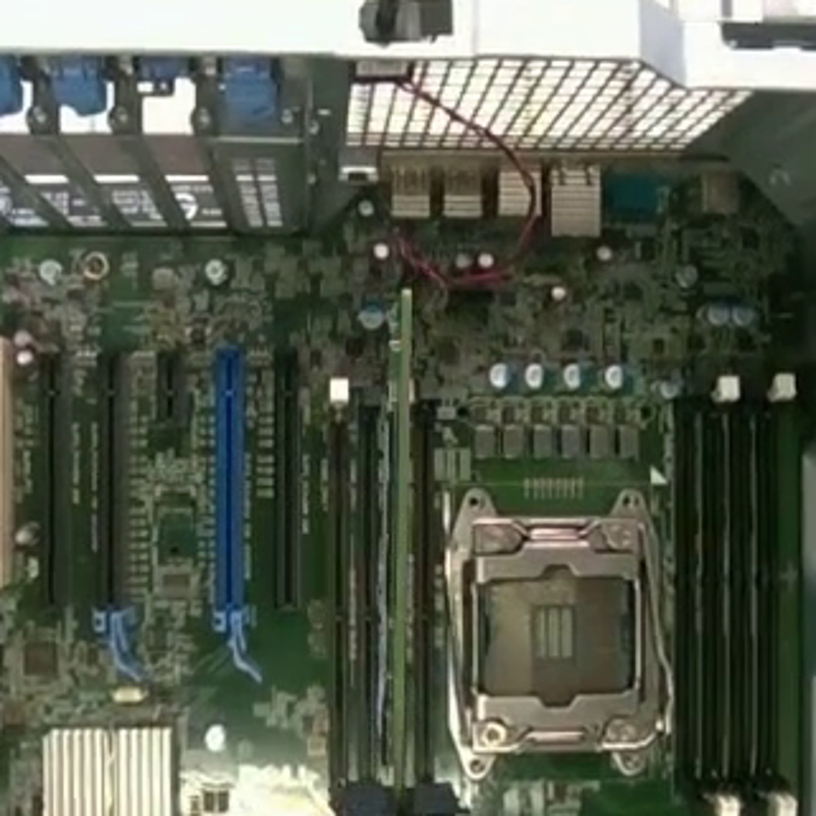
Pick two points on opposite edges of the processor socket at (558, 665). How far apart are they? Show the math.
Physical size ≈ 8.2 cm
Edge pixels: (554, 519), (561, 751)
Size in the image = √((561 - 554)² + (751 - 519)²) = 232 px
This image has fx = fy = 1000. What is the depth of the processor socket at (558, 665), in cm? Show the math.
Depth = focal length × physical size / size in the image = 1000 × 8.2 / 232 = 35.3 cm
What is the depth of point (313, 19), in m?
0.210
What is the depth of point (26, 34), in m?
0.207
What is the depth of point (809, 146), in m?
0.277
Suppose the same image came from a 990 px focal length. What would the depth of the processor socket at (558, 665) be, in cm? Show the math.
Depth = focal length × physical size / size in the image = 990 × 8.2 / 232 = 35.0 cm
